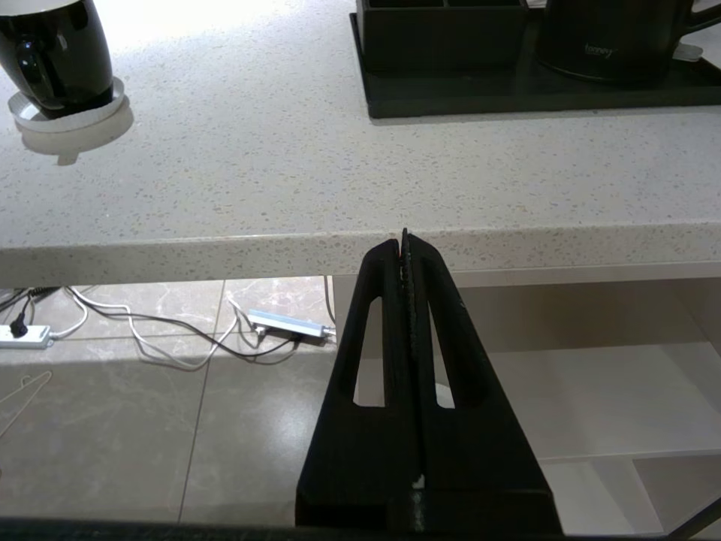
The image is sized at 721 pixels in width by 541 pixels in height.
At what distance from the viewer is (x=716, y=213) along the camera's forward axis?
0.33 meters

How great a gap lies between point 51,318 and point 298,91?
1317 millimetres

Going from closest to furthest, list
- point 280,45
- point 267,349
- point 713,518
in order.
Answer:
1. point 280,45
2. point 713,518
3. point 267,349

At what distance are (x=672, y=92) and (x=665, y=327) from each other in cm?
42.4

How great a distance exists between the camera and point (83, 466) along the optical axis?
115.0 cm

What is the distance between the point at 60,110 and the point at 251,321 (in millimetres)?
1043

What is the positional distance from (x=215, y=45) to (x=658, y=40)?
1.476 ft

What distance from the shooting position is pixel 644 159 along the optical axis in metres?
0.38

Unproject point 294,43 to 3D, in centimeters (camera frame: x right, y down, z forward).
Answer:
(-7.4, -25.1, 53.5)

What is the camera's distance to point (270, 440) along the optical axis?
1195 millimetres

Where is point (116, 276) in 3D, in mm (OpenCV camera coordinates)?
(-163, 4, 322)

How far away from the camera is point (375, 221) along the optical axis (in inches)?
12.95

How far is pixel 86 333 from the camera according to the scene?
1.38 metres

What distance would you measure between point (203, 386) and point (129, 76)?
96.1 centimetres

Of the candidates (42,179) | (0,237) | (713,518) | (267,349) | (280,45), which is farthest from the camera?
(267,349)

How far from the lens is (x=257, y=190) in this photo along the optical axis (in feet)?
1.16

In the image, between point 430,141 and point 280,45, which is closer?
point 430,141

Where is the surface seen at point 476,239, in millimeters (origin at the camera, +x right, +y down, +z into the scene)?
(78, -21, 323)

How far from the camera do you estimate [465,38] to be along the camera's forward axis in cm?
47.1

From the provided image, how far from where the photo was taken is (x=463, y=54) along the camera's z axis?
0.48 m

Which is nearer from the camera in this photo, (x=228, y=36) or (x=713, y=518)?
(x=228, y=36)

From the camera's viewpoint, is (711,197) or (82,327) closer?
(711,197)

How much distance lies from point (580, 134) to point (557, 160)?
1.96 inches
